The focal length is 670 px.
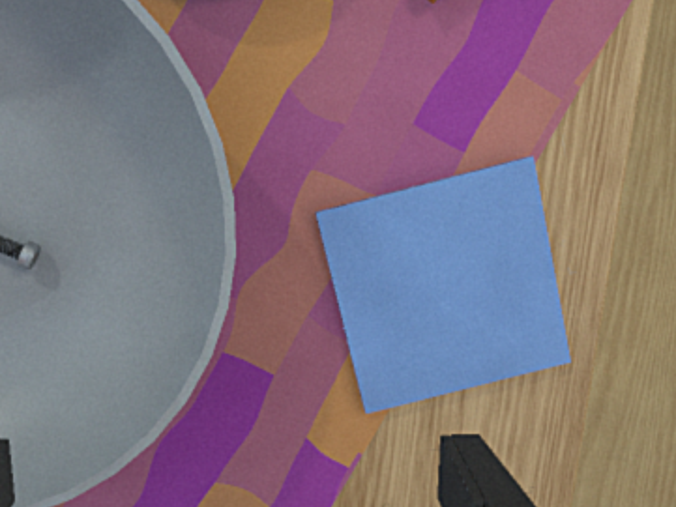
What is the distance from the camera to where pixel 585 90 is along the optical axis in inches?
9.52

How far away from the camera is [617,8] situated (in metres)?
0.236

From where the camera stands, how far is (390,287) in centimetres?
24.3

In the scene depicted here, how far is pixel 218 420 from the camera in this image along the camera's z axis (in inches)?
9.77

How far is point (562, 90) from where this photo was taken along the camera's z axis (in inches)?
9.43

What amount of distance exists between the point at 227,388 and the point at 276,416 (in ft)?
0.070

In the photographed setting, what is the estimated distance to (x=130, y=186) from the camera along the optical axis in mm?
220

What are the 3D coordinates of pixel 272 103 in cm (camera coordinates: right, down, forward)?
(-2.3, -5.1, 22.8)

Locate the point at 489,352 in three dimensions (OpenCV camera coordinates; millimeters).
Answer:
(55, 36, 252)

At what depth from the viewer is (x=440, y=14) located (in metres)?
0.229

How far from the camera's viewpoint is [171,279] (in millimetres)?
217
